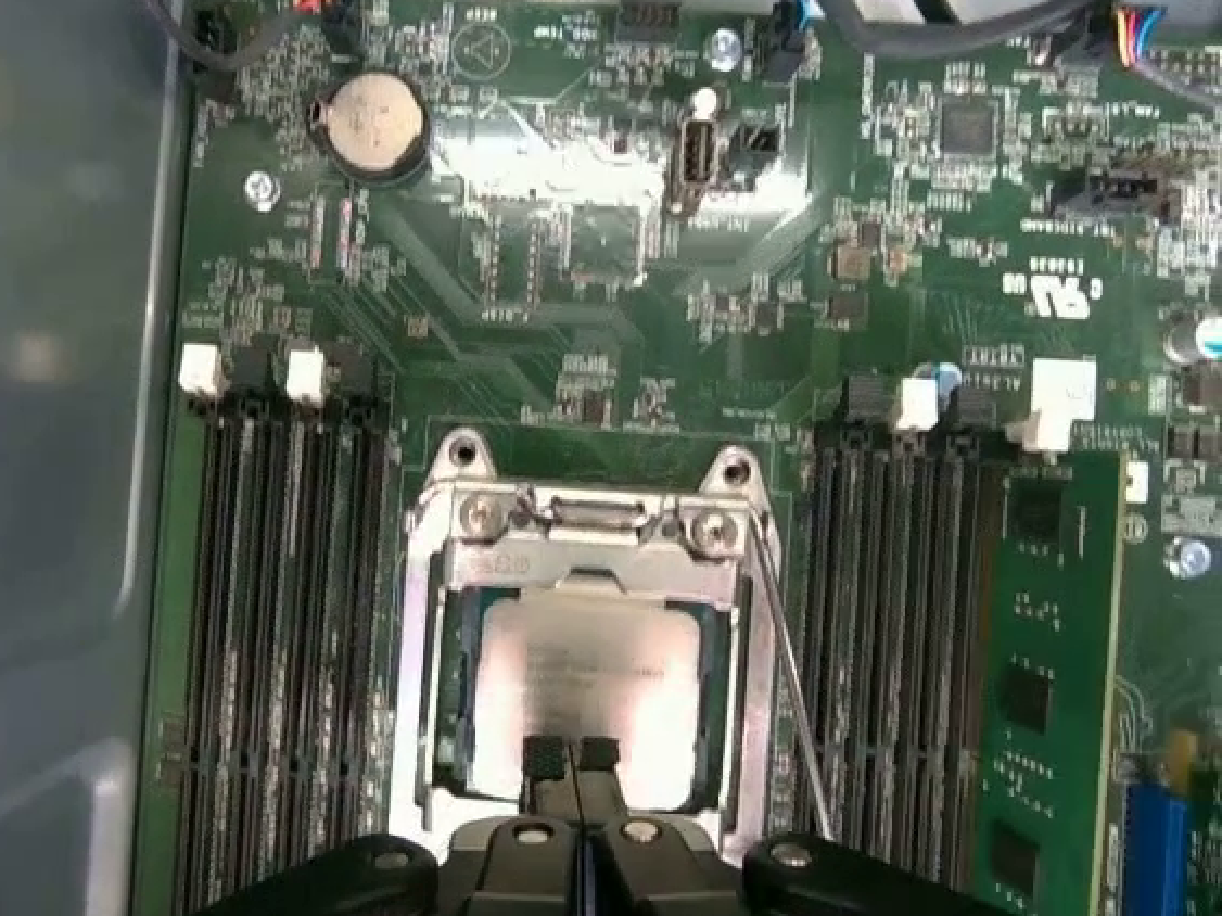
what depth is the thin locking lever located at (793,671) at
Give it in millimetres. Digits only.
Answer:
173
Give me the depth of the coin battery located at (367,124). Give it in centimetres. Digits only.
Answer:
17.4
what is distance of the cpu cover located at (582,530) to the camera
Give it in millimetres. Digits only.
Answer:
171
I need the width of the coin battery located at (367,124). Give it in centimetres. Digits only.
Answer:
2.2
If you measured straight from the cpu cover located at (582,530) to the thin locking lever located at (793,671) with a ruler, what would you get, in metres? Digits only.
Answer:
0.051
